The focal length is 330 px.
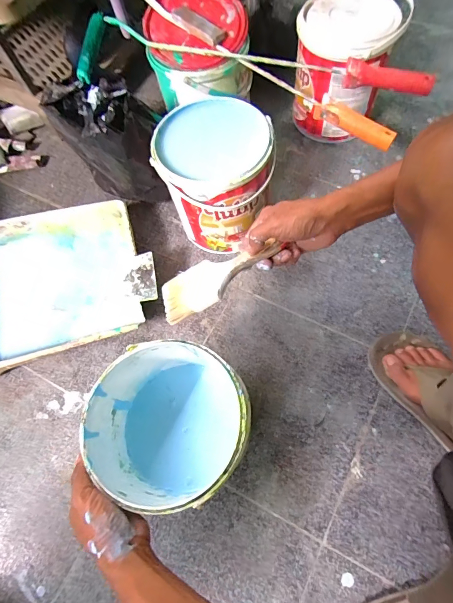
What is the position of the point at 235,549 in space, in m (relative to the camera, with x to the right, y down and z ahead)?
(0.015, 0.359, 0.446)

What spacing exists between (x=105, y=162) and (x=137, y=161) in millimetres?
57

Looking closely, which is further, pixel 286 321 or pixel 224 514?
pixel 286 321

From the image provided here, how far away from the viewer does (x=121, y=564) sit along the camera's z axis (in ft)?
0.92

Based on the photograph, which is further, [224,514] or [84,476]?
[224,514]

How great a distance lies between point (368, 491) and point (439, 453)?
0.412ft

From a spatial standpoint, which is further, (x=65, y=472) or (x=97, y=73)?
(x=97, y=73)

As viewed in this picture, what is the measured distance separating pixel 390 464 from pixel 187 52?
76.0cm

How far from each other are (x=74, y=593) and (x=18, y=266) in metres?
0.56

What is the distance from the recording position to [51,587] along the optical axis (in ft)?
1.52

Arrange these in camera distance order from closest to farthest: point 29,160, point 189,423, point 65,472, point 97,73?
point 189,423 < point 65,472 < point 97,73 < point 29,160

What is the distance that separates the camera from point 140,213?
70.6 centimetres

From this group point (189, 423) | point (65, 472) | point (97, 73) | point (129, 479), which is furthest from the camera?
point (97, 73)

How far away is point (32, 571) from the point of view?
47.2 cm

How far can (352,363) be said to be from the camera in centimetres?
53.2

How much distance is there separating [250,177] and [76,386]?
0.45 metres

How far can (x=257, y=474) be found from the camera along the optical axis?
18.96 inches

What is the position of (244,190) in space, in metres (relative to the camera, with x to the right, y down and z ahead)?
(0.031, -0.168, 0.507)

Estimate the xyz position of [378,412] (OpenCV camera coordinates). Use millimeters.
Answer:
(247, 180, 494)

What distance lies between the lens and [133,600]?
0.25m

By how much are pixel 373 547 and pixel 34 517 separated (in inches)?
19.90

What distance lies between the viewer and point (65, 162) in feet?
2.63

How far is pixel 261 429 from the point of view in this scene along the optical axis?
507mm
